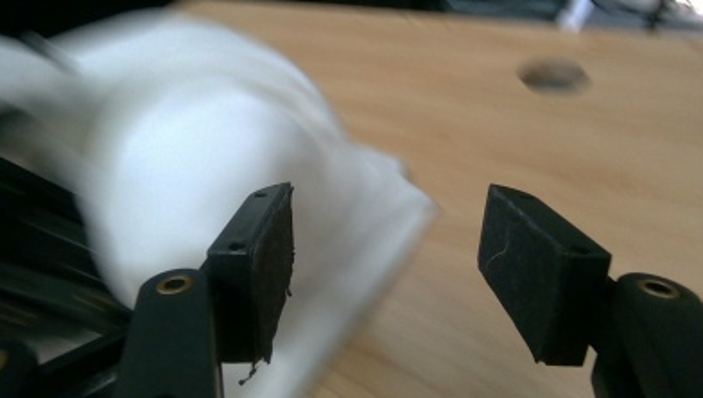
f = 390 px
Looking through the camera, the spot at pixel (655, 190) is about 21.8 centimeters away.
Between the spot at pixel (698, 174) and the spot at pixel (325, 74), the one more in the foreground is the spot at pixel (698, 174).
Of the spot at pixel (700, 61) and the spot at pixel (0, 212), the camera is closer to the spot at pixel (0, 212).
